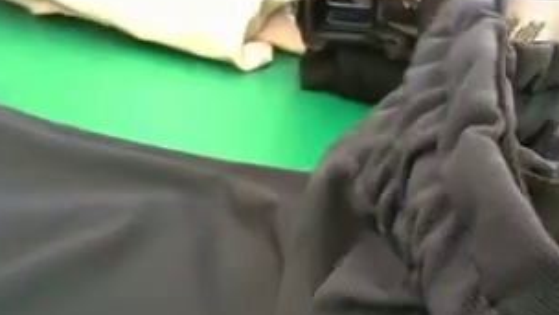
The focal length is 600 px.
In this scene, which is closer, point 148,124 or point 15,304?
point 15,304

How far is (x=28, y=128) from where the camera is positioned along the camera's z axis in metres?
0.346

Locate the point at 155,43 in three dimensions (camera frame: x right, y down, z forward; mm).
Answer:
(-92, -87, 505)

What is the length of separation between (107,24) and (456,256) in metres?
0.465

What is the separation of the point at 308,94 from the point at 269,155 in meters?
0.106

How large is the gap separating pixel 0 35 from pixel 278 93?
0.191 metres

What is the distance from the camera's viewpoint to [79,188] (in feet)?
1.024

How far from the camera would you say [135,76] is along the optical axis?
0.455 metres

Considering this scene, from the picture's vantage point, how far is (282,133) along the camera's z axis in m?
0.420

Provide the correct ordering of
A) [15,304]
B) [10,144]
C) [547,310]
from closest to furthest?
[547,310] < [15,304] < [10,144]

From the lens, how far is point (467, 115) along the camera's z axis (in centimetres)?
8.3

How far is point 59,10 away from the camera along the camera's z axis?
0.505 meters

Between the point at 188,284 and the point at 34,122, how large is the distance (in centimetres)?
14.5

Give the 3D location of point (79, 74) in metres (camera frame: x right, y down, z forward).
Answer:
(-0.129, -0.053, 0.442)

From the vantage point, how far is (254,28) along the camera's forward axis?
50.8 centimetres

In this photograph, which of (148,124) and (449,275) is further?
(148,124)

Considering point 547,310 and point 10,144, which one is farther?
point 10,144

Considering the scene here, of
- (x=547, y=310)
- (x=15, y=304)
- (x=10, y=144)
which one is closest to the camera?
(x=547, y=310)

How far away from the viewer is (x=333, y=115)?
45.9 cm

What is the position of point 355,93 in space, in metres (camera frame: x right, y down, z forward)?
(0.062, -0.051, 0.480)

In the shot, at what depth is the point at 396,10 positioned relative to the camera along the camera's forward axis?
0.298 m

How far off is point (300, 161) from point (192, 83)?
113 mm

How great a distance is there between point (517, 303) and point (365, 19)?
0.256 meters
